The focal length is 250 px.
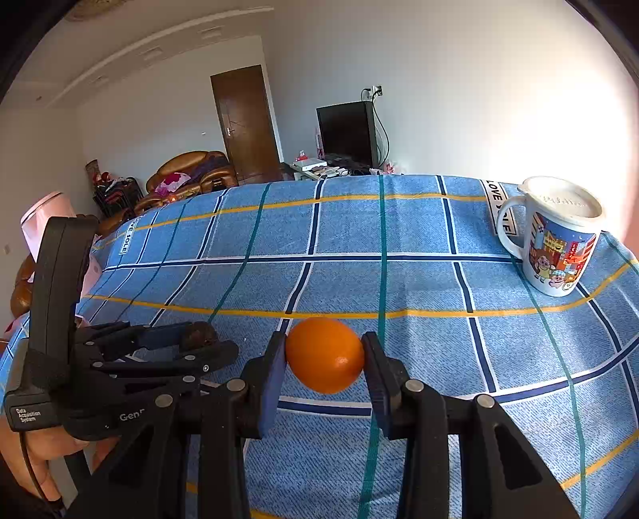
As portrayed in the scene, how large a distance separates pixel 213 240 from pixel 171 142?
13.661 ft

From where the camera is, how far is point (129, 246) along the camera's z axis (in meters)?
0.358

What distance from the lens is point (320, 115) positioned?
5.572 feet

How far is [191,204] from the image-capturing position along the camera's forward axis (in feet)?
1.140

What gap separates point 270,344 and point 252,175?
4499mm

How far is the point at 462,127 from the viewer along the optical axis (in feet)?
2.746

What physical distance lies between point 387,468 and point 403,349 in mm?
83

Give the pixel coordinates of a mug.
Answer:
[557,244]

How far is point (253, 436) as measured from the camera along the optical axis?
0.202 feet

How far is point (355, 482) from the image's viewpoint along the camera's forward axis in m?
0.095

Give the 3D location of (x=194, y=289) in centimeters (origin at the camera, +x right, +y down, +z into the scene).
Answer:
(-14.9, 1.6, 25.8)

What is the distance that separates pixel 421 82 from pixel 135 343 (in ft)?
4.719

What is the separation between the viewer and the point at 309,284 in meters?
0.234

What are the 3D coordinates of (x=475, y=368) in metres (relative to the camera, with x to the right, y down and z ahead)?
(0.104, 0.063, 0.135)

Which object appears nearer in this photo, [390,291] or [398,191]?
[390,291]

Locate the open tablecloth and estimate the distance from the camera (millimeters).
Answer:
[359,280], 229 millimeters

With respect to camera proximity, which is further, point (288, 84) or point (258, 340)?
point (288, 84)

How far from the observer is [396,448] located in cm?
10.5

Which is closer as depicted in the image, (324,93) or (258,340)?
(258,340)
